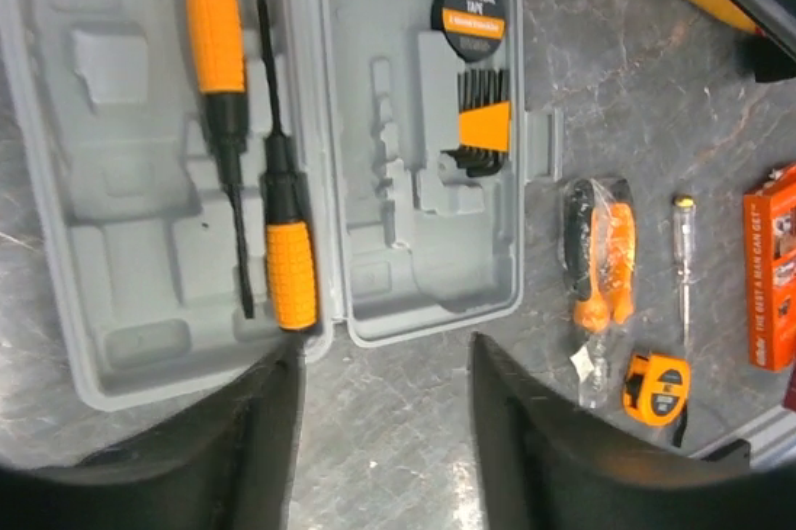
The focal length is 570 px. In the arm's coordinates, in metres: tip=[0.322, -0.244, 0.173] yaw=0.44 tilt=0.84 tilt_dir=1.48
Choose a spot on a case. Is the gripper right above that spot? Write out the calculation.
Case: pixel (417, 241)
Spot straight below the gripper: (240, 276)
Gap right in the picture ≈ 0.105 m
Gap up in the picture ≈ 0.010 m
Picture right, in the arm's axes = (cos(yaw), sin(yaw)) = (cos(0.44), sin(0.44)) = (0.905, 0.426)
Picture up, in the arm's axes = (-sin(yaw), cos(yaw)) = (-0.426, 0.905)
Move = gap right × picture right + gap up × picture up = 0.105 × (0.905, 0.426) + 0.010 × (-0.426, 0.905) = (0.091, 0.054) m
Target = tip + move = (0.322, -0.244) + (0.091, 0.054) = (0.413, -0.190) m
Length of the move = √(0.091² + 0.054²) = 0.106 m
Lined up (within 0.02 m)? 0.106 ≥ 0.02, so no
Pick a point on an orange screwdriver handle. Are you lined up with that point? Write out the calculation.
Orange screwdriver handle: pixel (291, 269)
Spot straight below the gripper: (240, 276)
Gap right in the picture ≈ 0.022 m
Gap up in the picture ≈ 0.003 m
Picture right, in the arm's axes = (cos(yaw), sin(yaw)) = (cos(0.44), sin(0.44)) = (0.905, 0.426)
Picture up, in the arm's axes = (-sin(yaw), cos(yaw)) = (-0.426, 0.905)
Move = gap right × picture right + gap up × picture up = 0.022 × (0.905, 0.426) + 0.003 × (-0.426, 0.905) = (0.019, 0.012) m
Target = tip + move = (0.322, -0.244) + (0.019, 0.012) = (0.341, -0.232) m
Length of the move = √(0.019² + 0.012²) = 0.022 m
Lined up (within 0.02 m)? 0.022 ≥ 0.02, so no
